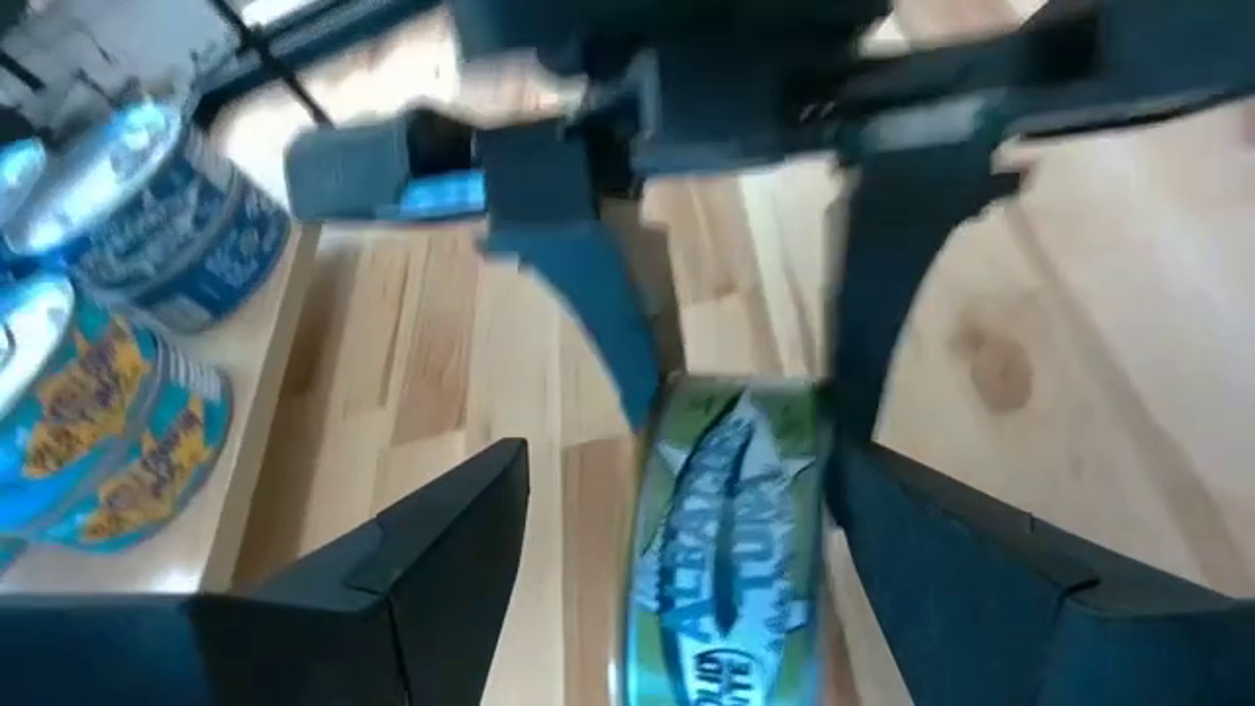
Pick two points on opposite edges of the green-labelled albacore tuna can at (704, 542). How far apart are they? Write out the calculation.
Physical span: about 3.0 cm
Endpoints: (634, 540), (818, 547)
Apparent span = sqrt((818 - 634)^2 + (547 - 540)^2) = 184 px
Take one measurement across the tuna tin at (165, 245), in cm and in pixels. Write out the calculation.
Physical span: about 10.1 cm
Endpoints: (66, 154), (233, 308)
Apparent span = sqrt((233 - 66)^2 + (308 - 154)^2) = 227 px
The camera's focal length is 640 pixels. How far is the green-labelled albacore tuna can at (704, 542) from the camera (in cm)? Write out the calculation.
Distance from the camera = focal length * physical span / apparent span = 640 * 3.0 / 184 = 10.4 cm
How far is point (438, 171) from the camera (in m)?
0.125
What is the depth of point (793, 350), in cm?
23.2
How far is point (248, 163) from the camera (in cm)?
47.1
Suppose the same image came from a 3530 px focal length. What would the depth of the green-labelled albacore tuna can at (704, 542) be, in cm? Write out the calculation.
Distance from the camera = focal length * physical span / apparent span = 3530 * 3.0 / 184 = 57.6 cm
